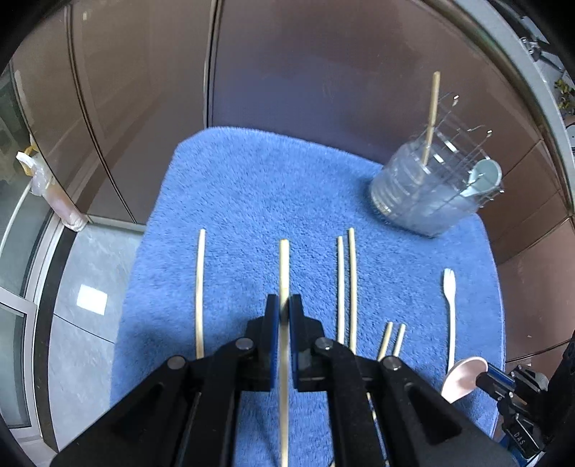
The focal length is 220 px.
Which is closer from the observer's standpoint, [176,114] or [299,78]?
[299,78]

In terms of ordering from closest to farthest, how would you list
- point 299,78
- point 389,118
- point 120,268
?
point 299,78 < point 389,118 < point 120,268

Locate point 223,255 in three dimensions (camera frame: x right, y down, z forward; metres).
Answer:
(-0.057, 0.013, 0.198)

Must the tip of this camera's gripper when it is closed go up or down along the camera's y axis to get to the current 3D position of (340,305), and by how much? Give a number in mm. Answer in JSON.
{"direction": "down", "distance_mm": 25}

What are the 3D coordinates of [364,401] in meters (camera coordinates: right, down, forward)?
(0.023, 0.046, 0.048)

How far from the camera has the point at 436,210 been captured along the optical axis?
8.70 inches

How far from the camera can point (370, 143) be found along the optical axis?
0.296 m

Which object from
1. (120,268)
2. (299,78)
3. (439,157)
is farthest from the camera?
(120,268)

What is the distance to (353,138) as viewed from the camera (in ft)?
0.961

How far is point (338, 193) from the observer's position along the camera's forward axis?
265 millimetres

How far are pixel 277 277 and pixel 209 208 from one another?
0.098 metres

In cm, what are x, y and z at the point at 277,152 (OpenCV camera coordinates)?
(-1.0, -11.7, 27.3)

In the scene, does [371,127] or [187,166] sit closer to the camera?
[187,166]

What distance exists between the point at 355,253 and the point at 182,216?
18.6 cm

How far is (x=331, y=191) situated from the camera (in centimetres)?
26.3

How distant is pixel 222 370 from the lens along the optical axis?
0.063m

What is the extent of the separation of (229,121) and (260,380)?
1.047 ft

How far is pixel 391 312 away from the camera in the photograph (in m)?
0.210

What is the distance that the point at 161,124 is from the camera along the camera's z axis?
0.275 m

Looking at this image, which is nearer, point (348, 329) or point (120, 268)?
point (348, 329)

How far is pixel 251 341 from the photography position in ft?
0.265

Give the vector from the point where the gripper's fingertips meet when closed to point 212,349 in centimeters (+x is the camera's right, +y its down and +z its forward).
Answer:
(-5.9, 5.3, 2.9)

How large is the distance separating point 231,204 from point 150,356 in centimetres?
16.9

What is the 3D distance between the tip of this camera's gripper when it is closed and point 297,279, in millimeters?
74

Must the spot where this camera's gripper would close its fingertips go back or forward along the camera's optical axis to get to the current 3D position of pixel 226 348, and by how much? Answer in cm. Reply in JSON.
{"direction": "back", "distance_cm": 5.5}

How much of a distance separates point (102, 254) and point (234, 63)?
2.390 ft

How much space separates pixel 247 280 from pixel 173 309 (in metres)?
0.072
